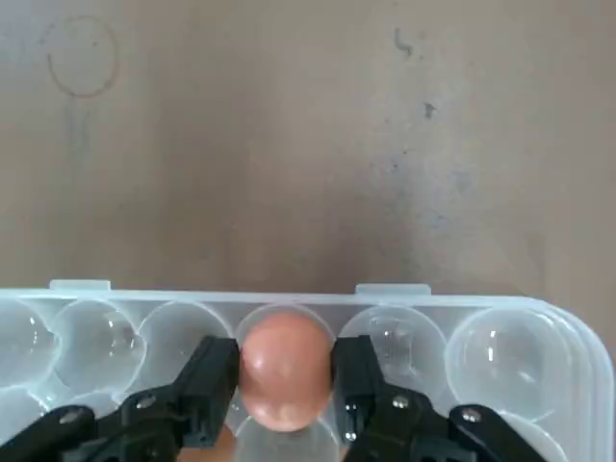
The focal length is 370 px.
### between the spot at pixel column 84, row 399 and the spot at pixel column 397, row 294 which is further from camera
spot at pixel column 84, row 399

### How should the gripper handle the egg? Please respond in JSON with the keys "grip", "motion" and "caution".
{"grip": "gentle and even on both sides", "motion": "slow and smooth, lowering it fully before release", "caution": "the shell may crack if squeezed or dropped"}

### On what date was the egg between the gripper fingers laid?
The photo does not show when the egg was laid, so its date cannot be determined.

### what is distance between the spot at pixel column 41, row 433 and the smooth orange-brown egg at column 283, row 365
In mm, please. Number only.
66

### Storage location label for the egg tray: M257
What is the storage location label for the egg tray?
M257

### Tell which is farther away: the smooth orange-brown egg at column 283, row 365 or the spot at pixel column 41, row 433.
smooth orange-brown egg at column 283, row 365

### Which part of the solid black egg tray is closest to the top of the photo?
The egg tray is not solid black; it is whitish and see-through.

### Estimate how far from the lens the spot at pixel column 571, row 274 is. In mm, please. Number only.
174

